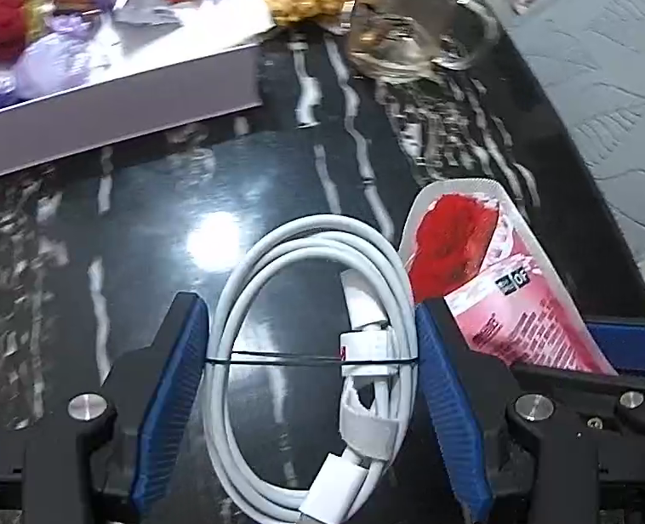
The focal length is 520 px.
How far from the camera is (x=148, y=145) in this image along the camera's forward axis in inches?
13.71

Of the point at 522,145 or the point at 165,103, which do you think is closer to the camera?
the point at 165,103

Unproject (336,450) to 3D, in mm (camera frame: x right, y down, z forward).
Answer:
(8, 103, 272)

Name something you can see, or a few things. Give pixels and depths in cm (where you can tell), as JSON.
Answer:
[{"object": "packet", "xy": [485, 285], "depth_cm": 17.0}, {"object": "glass pitcher", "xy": [419, 4]}, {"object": "coiled white cable", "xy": [315, 376]}, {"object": "black marble table", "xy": [71, 269], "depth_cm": 30.0}]

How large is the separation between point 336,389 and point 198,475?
0.089 m

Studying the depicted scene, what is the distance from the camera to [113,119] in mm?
326

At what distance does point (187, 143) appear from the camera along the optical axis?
1.153ft

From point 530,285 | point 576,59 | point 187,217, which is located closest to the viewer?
point 530,285

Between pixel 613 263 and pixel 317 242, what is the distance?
30.6 cm

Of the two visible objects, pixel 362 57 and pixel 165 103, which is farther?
pixel 362 57

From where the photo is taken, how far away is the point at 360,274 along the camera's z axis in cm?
12.3

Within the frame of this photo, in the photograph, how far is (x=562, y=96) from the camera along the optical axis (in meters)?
0.602

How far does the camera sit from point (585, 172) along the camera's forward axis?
1.238 feet

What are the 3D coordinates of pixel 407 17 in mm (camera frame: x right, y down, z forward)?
(59, -165, 325)

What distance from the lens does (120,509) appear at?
69mm

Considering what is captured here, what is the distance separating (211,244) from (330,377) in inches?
4.29

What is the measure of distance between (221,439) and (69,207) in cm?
25.5

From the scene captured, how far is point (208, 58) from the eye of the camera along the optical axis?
31.4cm
